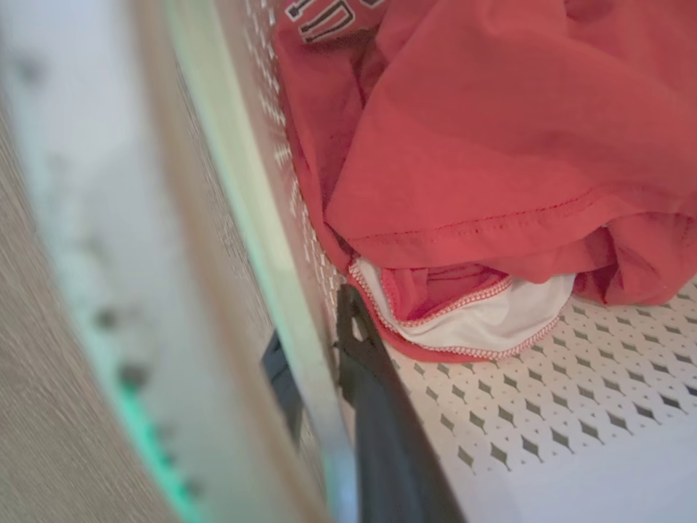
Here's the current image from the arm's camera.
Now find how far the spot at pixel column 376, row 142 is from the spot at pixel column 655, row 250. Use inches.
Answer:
4.9 inches.
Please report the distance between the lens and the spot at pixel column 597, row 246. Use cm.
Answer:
15.1 centimetres.
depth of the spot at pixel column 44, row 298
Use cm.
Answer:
25.9 centimetres.
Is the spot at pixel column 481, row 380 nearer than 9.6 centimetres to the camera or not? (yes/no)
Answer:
No.
